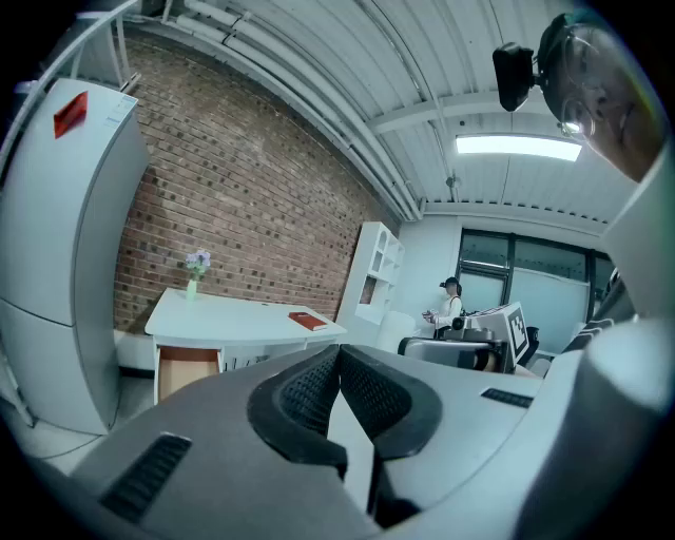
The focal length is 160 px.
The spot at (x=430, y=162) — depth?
The depth is 1.946 m.
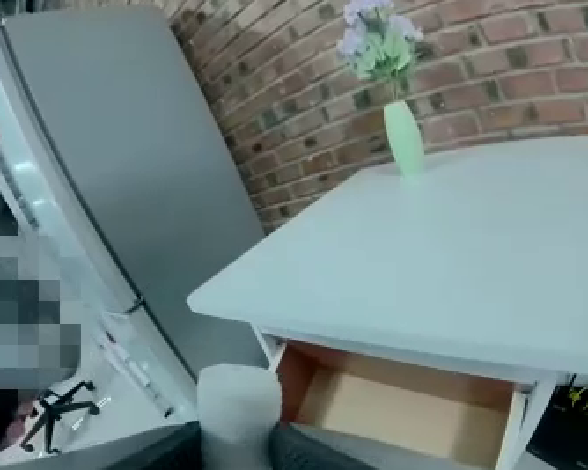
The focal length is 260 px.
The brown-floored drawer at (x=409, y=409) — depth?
The depth is 0.323 m.
